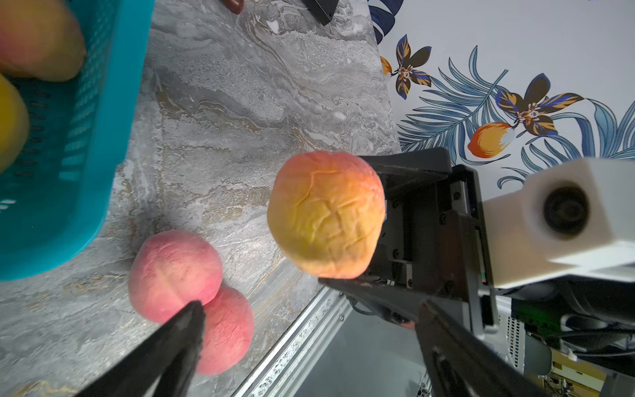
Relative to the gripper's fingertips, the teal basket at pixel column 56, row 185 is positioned 8 inches to the left, 1 inch up and 4 inches forward.
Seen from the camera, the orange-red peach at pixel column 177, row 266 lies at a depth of 7 inches.
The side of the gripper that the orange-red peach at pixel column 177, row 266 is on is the left.
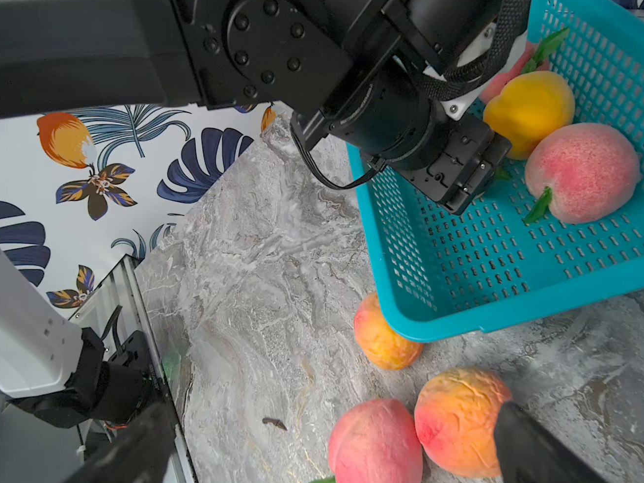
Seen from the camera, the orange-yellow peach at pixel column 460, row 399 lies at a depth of 9 inches.
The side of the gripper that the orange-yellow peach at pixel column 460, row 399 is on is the right.
